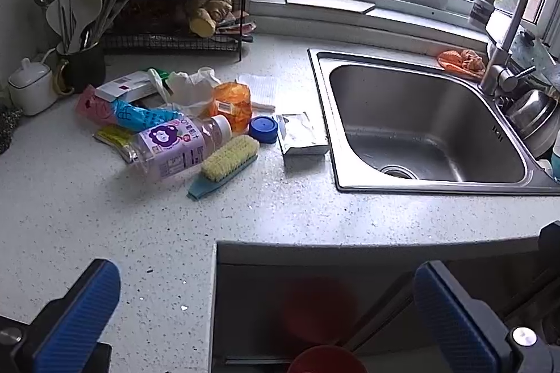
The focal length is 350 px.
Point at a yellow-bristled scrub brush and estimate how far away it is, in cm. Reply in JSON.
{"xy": [241, 151], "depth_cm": 43.6}
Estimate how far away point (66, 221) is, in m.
0.361
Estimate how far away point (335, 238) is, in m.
0.381
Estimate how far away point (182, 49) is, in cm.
66.7
